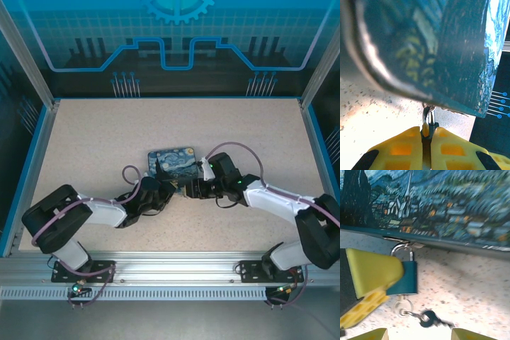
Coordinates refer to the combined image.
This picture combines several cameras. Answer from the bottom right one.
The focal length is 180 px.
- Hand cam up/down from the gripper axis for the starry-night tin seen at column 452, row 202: up
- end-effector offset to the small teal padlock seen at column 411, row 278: left by 0.6 cm, up by 1.1 cm, forward by 4.6 cm
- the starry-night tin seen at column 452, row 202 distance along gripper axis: 2.5 cm
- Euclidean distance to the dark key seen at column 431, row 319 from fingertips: 8.5 cm
